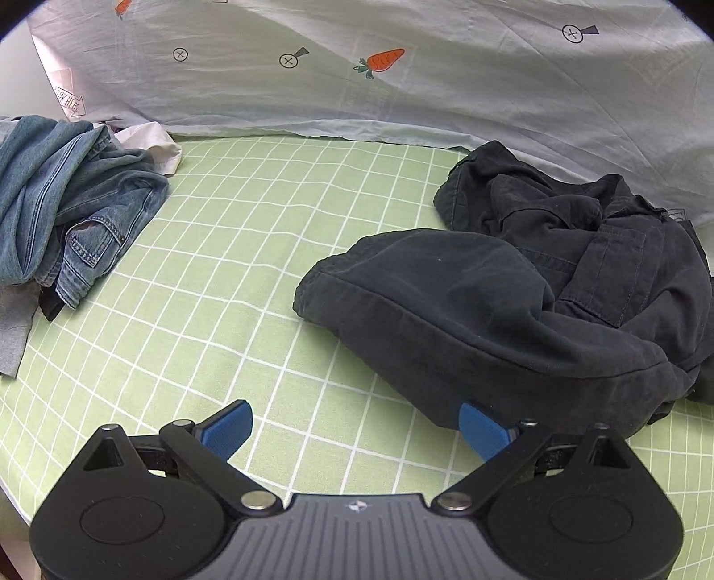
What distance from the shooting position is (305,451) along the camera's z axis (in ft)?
0.80

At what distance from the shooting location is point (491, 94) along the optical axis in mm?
354

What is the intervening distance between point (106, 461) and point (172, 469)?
2.1 cm

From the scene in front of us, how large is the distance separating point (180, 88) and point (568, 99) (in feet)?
2.01

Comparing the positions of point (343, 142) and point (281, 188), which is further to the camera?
point (343, 142)

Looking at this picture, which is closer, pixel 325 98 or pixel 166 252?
pixel 166 252

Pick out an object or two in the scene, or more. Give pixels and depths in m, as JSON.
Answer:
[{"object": "green checked sheet", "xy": [250, 268], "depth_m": 0.328}, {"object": "pale carrot-print sheet", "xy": [402, 67], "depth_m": 0.353}]

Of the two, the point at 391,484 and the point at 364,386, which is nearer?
the point at 391,484

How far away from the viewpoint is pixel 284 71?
38.1cm

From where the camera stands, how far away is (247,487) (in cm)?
6.4

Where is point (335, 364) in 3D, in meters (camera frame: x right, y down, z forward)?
(-0.018, 0.033, 0.279)

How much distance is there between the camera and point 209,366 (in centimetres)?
27.8

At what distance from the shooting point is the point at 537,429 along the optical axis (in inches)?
3.44

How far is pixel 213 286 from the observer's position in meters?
0.32

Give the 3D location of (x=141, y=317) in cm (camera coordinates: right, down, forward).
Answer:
(-23.0, -0.7, 30.2)

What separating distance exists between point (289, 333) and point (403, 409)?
0.389ft

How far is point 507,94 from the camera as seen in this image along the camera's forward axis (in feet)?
1.13

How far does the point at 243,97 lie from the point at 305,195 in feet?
0.82
